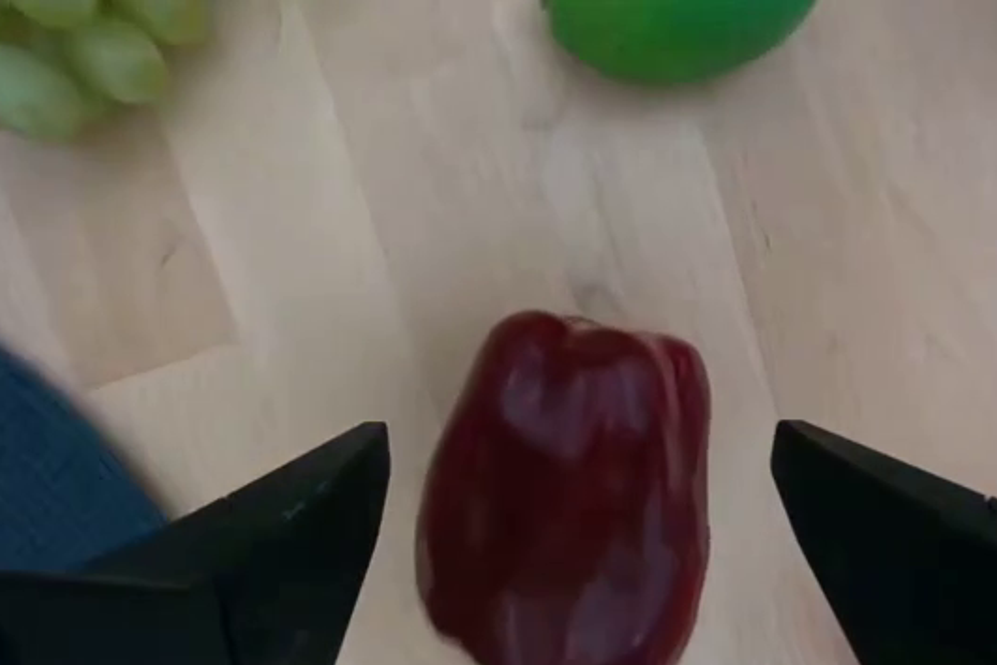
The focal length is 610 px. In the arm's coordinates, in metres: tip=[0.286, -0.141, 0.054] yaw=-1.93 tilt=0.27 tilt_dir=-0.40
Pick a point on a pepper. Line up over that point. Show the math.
Pepper: at (563, 532)
Spot straight below the gripper: (570, 420)
Gap right in the picture ≈ -0.002 m
Gap up in the picture ≈ -0.023 m
Picture right, in the arm's axes = (cos(yaw), sin(yaw)) = (cos(-1.93), sin(-1.93)) = (-0.352, -0.936)
Picture up, in the arm's axes = (-sin(yaw), cos(yaw)) = (0.936, -0.352)
Move = gap right × picture right + gap up × picture up = -0.002 × (-0.352, -0.936) + (-0.023) × (0.936, -0.352) = (-0.021, 0.010) m
New position = tip + move = (0.286, -0.141) + (-0.021, 0.010) = (0.265, -0.131) m
Distance to move = √((-0.021)² + 0.010²) = 0.023 m
Lined up already (within 0.02 m)? 0.023 ≥ 0.02, so no
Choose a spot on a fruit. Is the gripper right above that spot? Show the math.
Fruit: at (651, 40)
Spot straight below the gripper: (570, 420)
Gap right in the picture ≈ 0.018 m
Gap up in the picture ≈ 0.083 m
Picture right, in the arm's axes = (cos(yaw), sin(yaw)) = (cos(-1.93), sin(-1.93)) = (-0.352, -0.936)
Picture up, in the arm's axes = (-sin(yaw), cos(yaw)) = (0.936, -0.352)
Move = gap right × picture right + gap up × picture up = 0.018 × (-0.352, -0.936) + 0.083 × (0.936, -0.352) = (0.071, -0.046) m
New position = tip + move = (0.286, -0.141) + (0.071, -0.046) = (0.357, -0.187) m
Distance to move = √(0.071² + (-0.046)²) = 0.085 m
Lined up (within 0.02 m)? 0.085 ≥ 0.02, so no
